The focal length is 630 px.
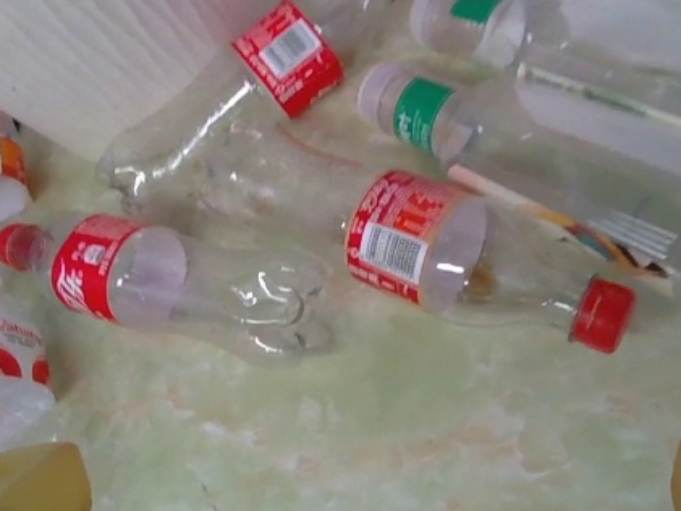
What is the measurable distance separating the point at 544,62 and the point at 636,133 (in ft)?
0.198

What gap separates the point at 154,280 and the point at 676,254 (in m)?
0.259

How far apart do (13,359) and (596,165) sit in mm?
346

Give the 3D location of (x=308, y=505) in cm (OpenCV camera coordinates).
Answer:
(-1.6, 12.4, 31.9)

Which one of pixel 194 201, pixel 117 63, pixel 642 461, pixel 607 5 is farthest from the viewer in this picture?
pixel 194 201

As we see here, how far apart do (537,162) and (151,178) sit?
0.228 meters

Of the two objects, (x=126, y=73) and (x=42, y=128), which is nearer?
(x=126, y=73)

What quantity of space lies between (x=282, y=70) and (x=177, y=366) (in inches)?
7.39

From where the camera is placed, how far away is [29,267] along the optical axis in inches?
16.33

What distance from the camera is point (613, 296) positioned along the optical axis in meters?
0.257

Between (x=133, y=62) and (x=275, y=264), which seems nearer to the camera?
(x=275, y=264)

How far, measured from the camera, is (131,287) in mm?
350

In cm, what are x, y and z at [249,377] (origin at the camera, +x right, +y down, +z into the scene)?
(-5.1, 6.8, 36.0)

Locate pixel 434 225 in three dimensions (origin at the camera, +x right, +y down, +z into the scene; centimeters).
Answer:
(4.2, -1.4, 28.2)

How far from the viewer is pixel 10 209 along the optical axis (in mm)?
463

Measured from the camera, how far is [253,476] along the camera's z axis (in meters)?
0.337

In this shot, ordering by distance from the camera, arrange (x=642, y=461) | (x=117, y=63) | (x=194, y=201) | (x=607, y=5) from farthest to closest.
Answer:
1. (x=194, y=201)
2. (x=117, y=63)
3. (x=607, y=5)
4. (x=642, y=461)

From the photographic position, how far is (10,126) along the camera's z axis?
1.708 ft

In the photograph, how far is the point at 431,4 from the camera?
0.361 metres

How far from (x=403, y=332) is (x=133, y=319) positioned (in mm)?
150

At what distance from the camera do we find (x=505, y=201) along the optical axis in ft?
0.961

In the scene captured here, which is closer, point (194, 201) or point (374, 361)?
point (374, 361)

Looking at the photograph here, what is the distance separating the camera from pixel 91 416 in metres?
0.392
